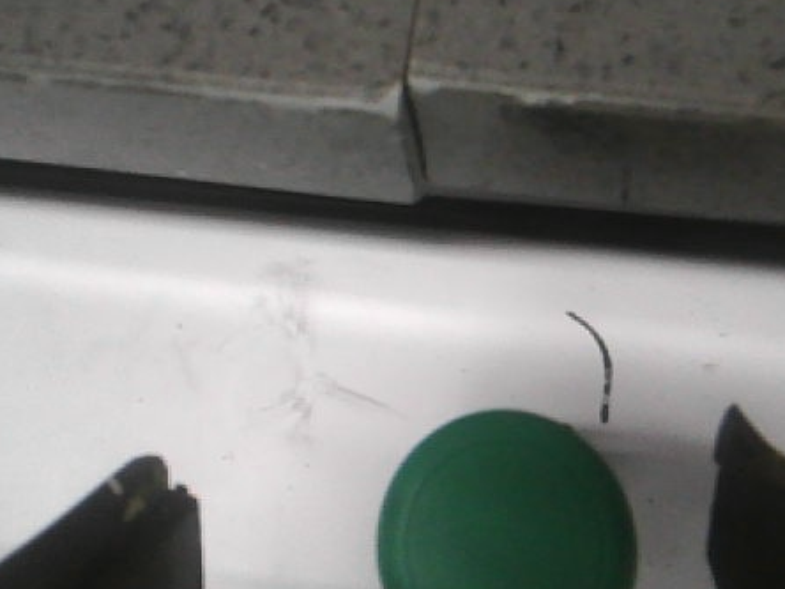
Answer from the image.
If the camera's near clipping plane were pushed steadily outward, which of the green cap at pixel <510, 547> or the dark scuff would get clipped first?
the green cap

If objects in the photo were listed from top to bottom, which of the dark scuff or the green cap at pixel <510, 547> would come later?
the green cap

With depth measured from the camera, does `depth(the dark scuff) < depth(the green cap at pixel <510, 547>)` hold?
no

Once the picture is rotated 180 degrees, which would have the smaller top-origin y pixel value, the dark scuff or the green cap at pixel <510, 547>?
the green cap

